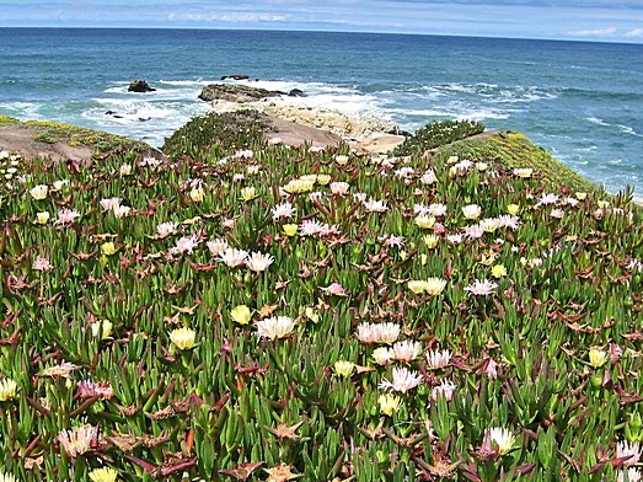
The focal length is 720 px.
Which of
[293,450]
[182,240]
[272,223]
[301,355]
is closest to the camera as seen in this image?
[293,450]

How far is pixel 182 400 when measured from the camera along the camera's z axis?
2041 millimetres

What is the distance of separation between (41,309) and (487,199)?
291cm

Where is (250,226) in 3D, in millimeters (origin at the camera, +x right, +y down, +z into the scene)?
(-360, -71, 3597)

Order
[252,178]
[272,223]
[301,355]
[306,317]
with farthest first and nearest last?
[252,178] → [272,223] → [306,317] → [301,355]

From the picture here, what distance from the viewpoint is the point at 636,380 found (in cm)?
235

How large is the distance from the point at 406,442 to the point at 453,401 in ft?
0.91

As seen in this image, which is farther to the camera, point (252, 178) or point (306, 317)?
point (252, 178)

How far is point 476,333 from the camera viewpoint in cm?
262

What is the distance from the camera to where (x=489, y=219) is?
4.00 metres

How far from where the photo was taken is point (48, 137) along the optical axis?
12.4 m

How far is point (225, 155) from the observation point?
6609 millimetres

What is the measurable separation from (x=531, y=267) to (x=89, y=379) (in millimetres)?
2079

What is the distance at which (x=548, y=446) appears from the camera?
1.90m

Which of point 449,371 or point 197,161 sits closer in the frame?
point 449,371

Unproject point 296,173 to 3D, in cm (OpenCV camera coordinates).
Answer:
(-18, -47, 507)

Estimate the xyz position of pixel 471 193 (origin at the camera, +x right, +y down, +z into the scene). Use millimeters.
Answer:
(978, -309, 4736)

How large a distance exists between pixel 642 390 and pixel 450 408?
2.19ft

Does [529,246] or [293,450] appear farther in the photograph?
[529,246]

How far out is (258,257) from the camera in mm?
3110

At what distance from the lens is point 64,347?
2.36 metres

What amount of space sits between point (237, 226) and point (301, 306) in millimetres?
849

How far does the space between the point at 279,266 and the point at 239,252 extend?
0.22m
